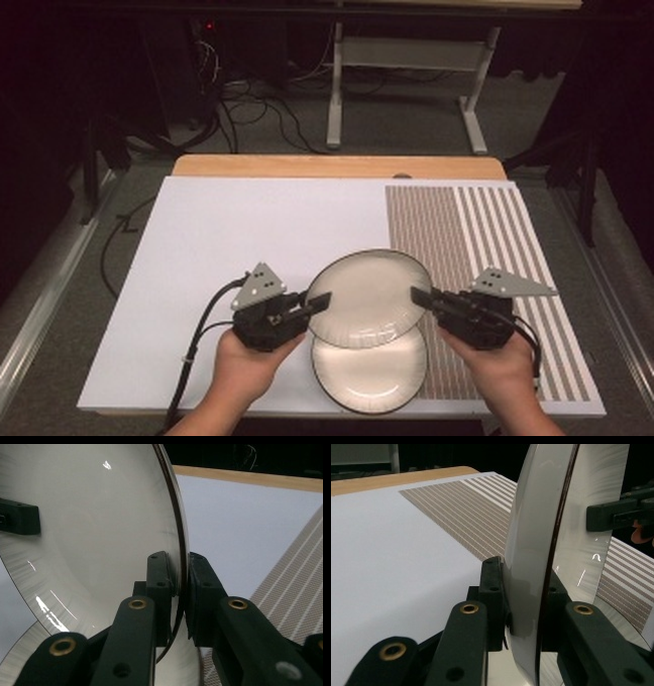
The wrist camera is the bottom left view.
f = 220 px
Find the distance between the spot at pixel (287, 514) and the plate at pixel (95, 523).
[A] 4.3 centimeters
[B] 8.2 centimeters
[C] 30.1 centimeters
[D] 15.7 centimeters
Answer: [C] 30.1 centimeters
Find the distance between the spot at pixel (300, 461) and the spot at pixel (75, 501).
[A] 307.5 centimeters
[B] 171.5 centimeters
[C] 95.6 centimeters
Answer: [B] 171.5 centimeters
Find the distance between the spot at pixel (64, 610) and the spot at pixel (265, 657).
[A] 17.2 centimeters
[B] 9.2 centimeters
[C] 32.2 centimeters
Answer: [A] 17.2 centimeters
Find the distance between the spot at pixel (99, 617) and the spot at pixel (65, 619).
[A] 3.4 centimeters
[B] 5.3 centimeters
Answer: [A] 3.4 centimeters
The plate at pixel (95, 523) closer than 9 centimeters to the lens?
[A] No
[B] Yes
Answer: [A] No
Compute the depth of the spot at pixel (99, 617) in camera coordinates.
[A] 17.2 centimeters
[B] 32.6 centimeters
[C] 61.9 centimeters
[D] 9.0 centimeters
Answer: [A] 17.2 centimeters
